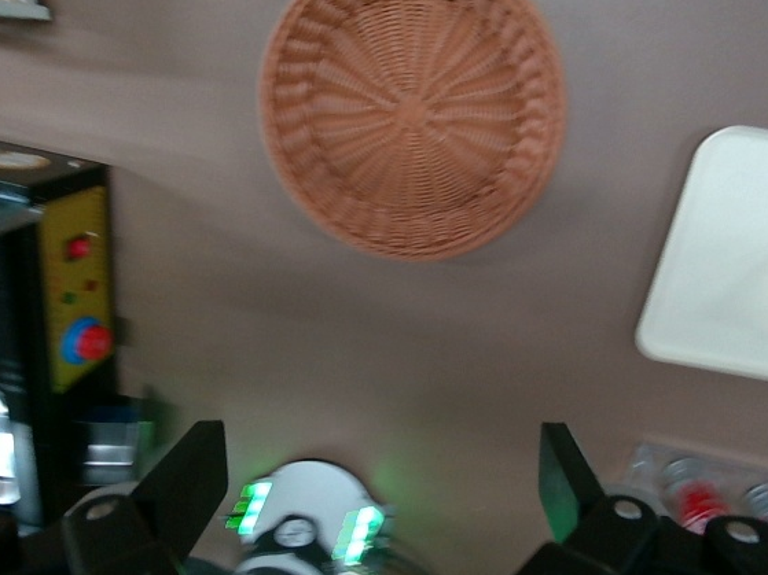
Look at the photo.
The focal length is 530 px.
The gripper's vertical error to the basket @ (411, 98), expressed in its own frame, is 151 millimetres up.
To be level with the basket, the gripper must still advance 406 millimetres.
